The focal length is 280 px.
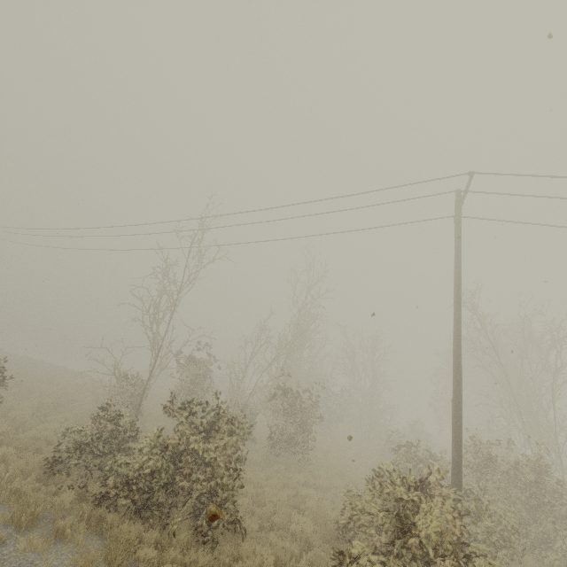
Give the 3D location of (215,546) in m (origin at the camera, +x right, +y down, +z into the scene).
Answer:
(-1.63, 6.32, 6.82)

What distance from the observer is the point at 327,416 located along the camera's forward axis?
24328 mm

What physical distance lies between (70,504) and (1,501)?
4.97 feet

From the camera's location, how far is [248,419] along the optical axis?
16.7m

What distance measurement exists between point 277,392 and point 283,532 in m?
7.07

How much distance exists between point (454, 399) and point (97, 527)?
10.2m

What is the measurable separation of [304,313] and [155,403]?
14034 millimetres

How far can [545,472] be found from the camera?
32.4 ft

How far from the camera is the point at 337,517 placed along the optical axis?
9.12m

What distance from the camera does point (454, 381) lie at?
8.74 meters

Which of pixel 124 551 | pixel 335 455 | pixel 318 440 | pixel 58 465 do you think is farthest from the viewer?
pixel 318 440

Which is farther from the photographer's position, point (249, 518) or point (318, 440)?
point (318, 440)

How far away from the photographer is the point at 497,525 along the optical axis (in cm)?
773

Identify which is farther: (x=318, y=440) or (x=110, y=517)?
(x=318, y=440)

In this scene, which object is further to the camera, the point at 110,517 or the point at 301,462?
the point at 301,462

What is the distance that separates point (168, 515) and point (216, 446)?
2.47m

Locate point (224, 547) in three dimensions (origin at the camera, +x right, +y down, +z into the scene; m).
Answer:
(-1.43, 6.40, 6.88)

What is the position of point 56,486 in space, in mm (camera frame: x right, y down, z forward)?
(-6744, 6034, 8414)

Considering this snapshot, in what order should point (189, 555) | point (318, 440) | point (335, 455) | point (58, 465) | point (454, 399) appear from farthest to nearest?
1. point (318, 440)
2. point (335, 455)
3. point (58, 465)
4. point (454, 399)
5. point (189, 555)

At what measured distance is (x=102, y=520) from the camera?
7.05 meters

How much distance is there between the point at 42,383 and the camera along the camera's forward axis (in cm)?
2214

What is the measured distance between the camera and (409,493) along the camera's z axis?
18.2ft

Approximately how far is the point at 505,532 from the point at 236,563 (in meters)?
7.03
